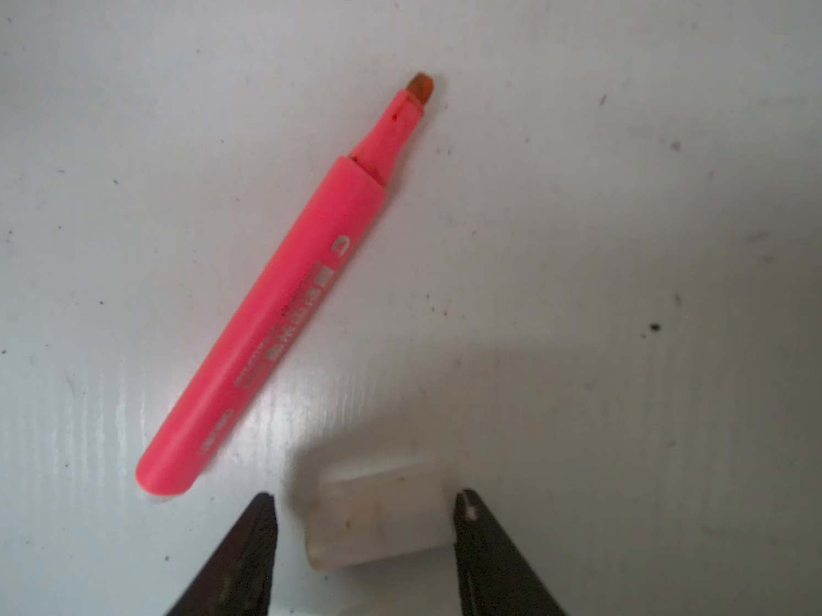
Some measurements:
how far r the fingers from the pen Estimated at 6 centimeters.
